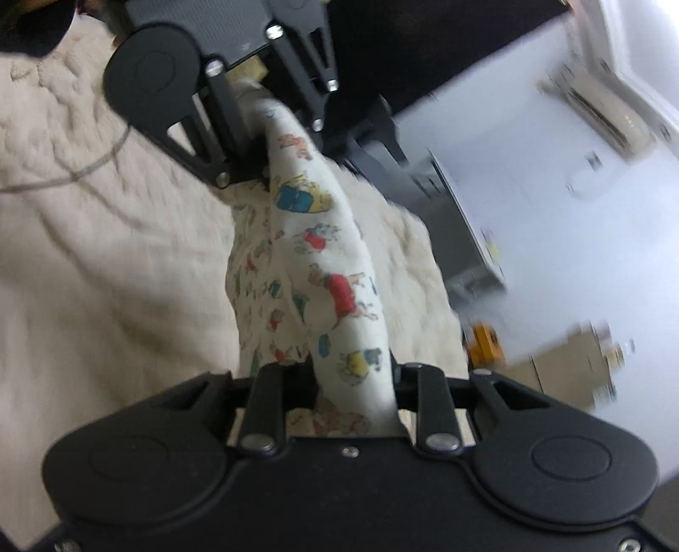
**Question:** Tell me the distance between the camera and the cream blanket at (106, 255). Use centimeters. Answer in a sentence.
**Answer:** It's 27.0 cm away.

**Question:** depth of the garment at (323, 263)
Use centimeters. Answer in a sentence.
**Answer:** The depth is 11.4 cm.

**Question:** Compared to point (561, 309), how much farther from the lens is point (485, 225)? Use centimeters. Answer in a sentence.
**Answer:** It's 46.8 cm deeper.

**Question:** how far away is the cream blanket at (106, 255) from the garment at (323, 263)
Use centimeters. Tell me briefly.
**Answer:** Somewhere around 30.2 cm.

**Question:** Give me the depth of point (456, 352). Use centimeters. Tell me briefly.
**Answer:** About 98.9 cm.

